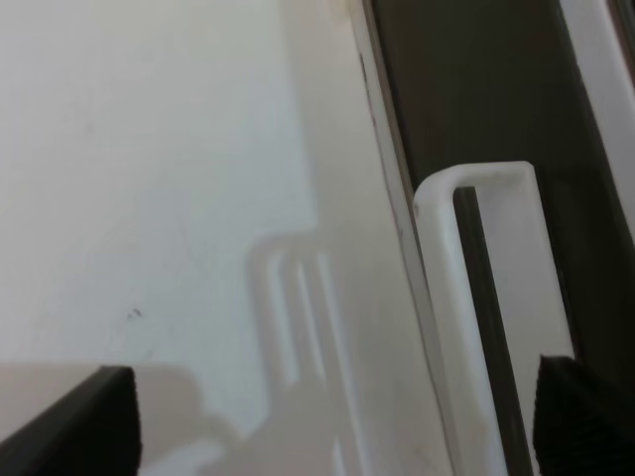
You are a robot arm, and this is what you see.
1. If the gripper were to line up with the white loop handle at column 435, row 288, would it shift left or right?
right
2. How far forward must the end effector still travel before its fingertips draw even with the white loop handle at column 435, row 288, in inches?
1.0in
